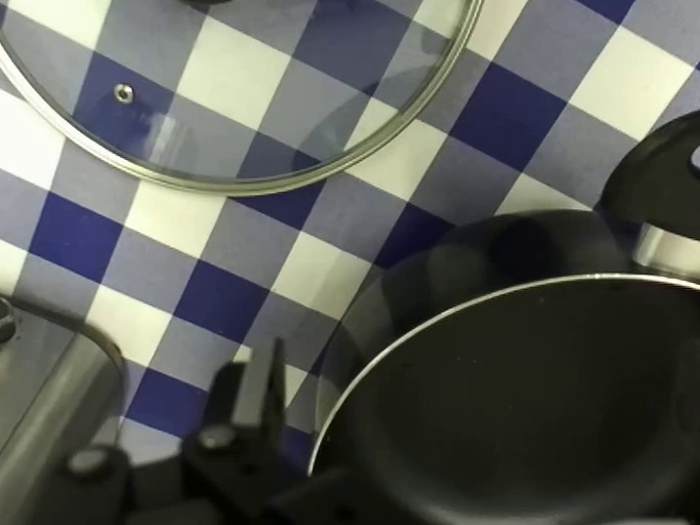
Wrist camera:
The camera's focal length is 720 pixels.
Does the gap between the lens and the pot located at (x=547, y=402) exceed 30cm?
=> Yes.
Does the gap between the lens and pixel (x=627, y=362) exceed 70cm?
=> No.
Does the gap between the lens and pixel (x=441, y=191) exceed 60cm?
=> No.
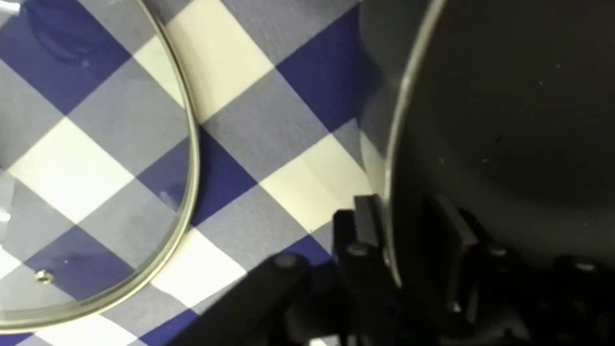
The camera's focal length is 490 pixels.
Does the gap between the lens and pixel (x=302, y=94) exceed 60cm?
=> No.
Does the gap between the lens and pixel (x=10, y=218) exceed 60cm?
=> No.
Does the gap between the lens and the pot located at (x=583, y=86) exceed 40cm?
=> No.
